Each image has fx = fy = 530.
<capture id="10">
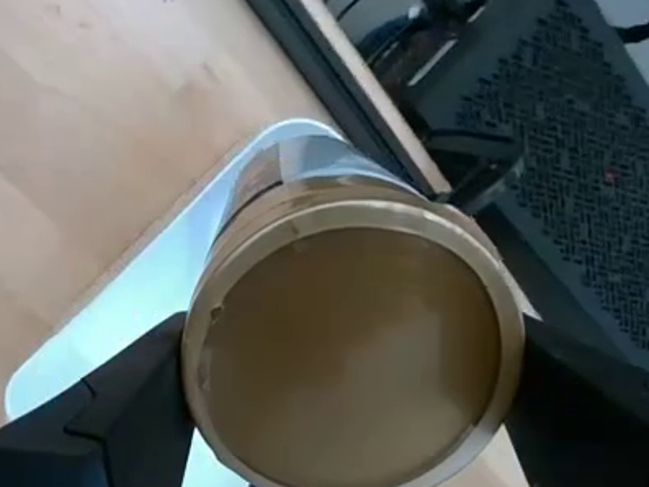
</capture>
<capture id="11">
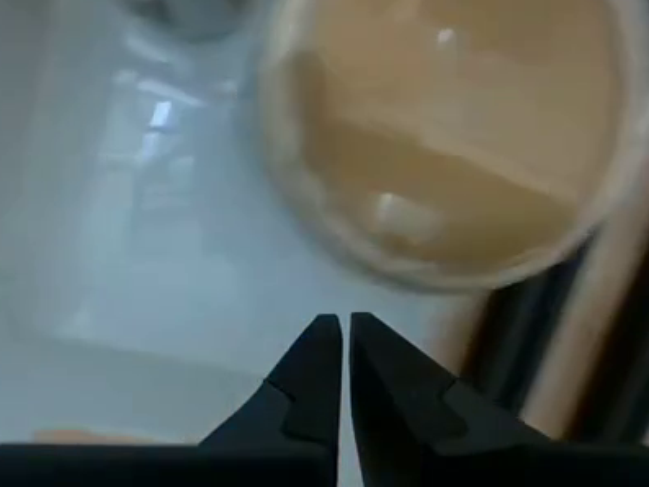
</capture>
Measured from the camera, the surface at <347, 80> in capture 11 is 13.8 centimeters away.
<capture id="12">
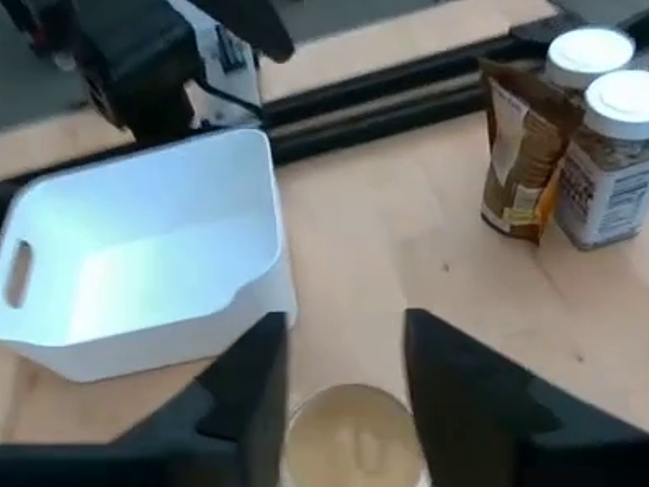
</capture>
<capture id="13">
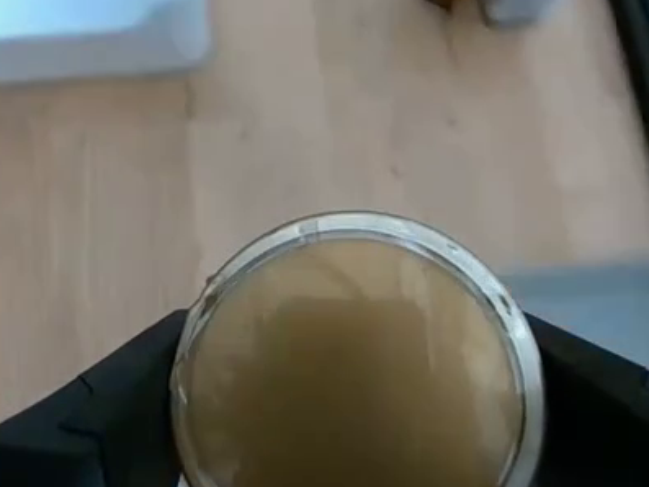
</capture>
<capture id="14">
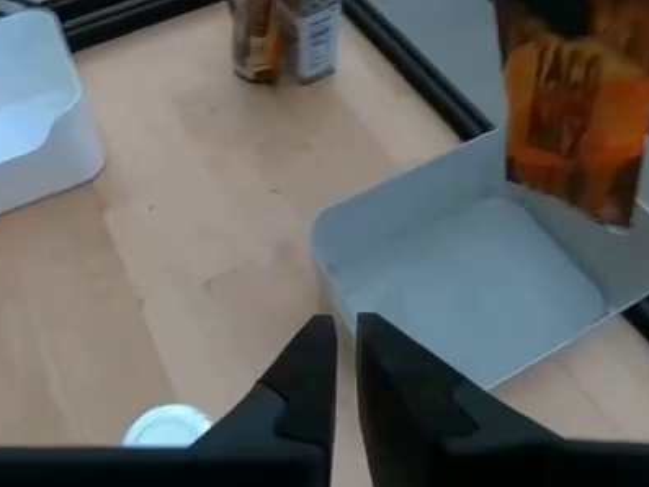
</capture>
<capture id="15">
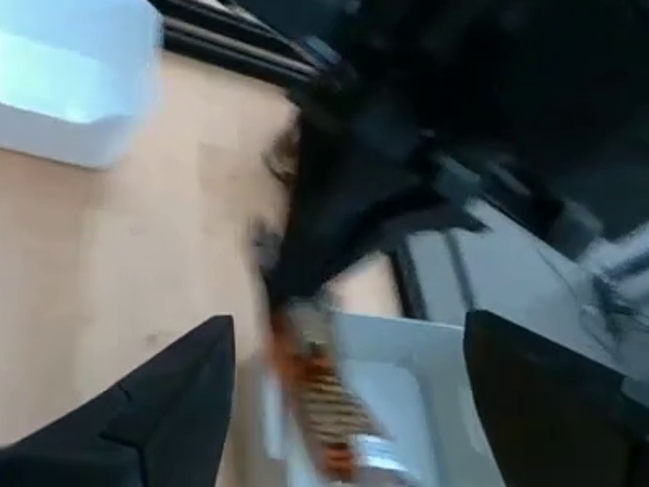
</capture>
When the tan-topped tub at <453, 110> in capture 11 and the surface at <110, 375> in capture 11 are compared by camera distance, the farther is the surface at <110, 375> in capture 11.
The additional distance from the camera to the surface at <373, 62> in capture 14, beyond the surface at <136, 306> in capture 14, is 13.7 centimeters.
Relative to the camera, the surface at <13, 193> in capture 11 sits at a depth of 17.2 centimeters.
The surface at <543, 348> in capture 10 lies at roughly 8.7 centimeters from the camera.
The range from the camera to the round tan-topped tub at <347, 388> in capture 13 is 7.9 centimeters.
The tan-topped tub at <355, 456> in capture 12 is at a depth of 19.6 centimeters.
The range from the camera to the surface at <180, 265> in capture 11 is 18.4 centimeters.
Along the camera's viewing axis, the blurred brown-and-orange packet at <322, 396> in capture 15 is 16.8 centimeters out.
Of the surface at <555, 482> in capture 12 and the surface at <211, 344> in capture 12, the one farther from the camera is the surface at <211, 344> in capture 12.
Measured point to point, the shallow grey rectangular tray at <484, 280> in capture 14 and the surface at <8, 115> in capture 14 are 43.9 centimeters apart.
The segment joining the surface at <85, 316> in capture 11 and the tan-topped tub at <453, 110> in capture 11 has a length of 13.9 centimeters.
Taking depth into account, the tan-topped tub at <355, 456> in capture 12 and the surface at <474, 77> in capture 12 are 37.5 centimeters apart.
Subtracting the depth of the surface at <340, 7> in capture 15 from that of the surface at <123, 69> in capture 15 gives 34.4 centimeters.
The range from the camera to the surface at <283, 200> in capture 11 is 18.6 centimeters.
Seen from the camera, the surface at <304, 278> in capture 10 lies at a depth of 8.5 centimeters.
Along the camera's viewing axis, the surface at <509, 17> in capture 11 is 13.9 centimeters out.
